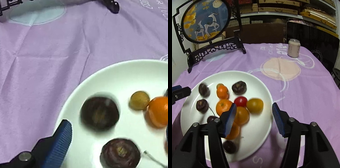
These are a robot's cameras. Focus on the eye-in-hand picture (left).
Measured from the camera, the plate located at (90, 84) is 21.7 cm away.
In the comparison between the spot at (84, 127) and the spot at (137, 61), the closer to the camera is the spot at (84, 127).
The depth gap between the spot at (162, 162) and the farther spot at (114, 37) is 16.4 cm.
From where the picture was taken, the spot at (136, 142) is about 19.4 cm away.
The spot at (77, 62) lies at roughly 28.4 cm from the camera.
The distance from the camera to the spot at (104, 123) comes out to 18.5 cm.
